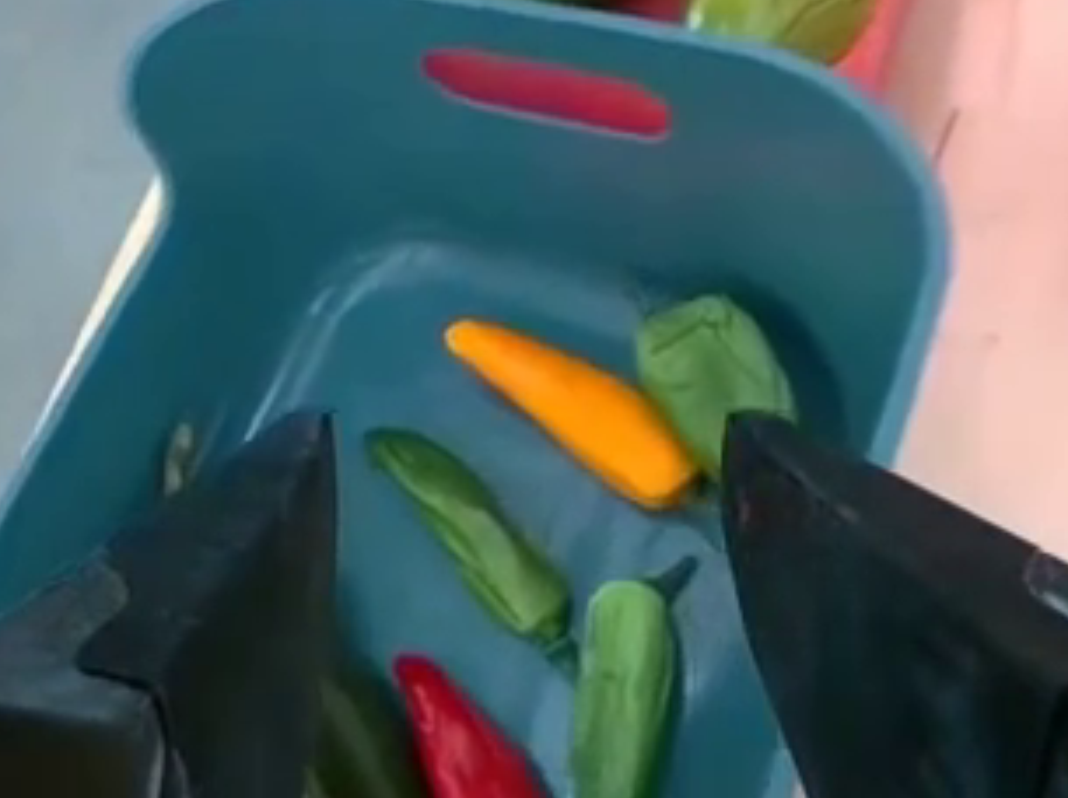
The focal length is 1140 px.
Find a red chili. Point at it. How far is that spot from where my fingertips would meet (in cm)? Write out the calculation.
Where the fingertips would meet: at (529, 469), depth ≈ 11.0 cm
Red chili: at (488, 789), depth ≈ 19.4 cm
Ahead = object depth - fingertip depth = 19.4 - 11.0 = 8.4 cm
Right of the fingertips ≈ 0.1 cm
Down from the fingertips ≈ 7.0 cm
Total distance = sqrt(ahead^2 + right^2 + down^2) = sqrt(8.4^2 + 0.1^2 + 7.0^2) = 10.9 cm
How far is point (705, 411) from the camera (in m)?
0.201
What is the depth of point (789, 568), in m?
0.090
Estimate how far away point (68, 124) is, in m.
1.485
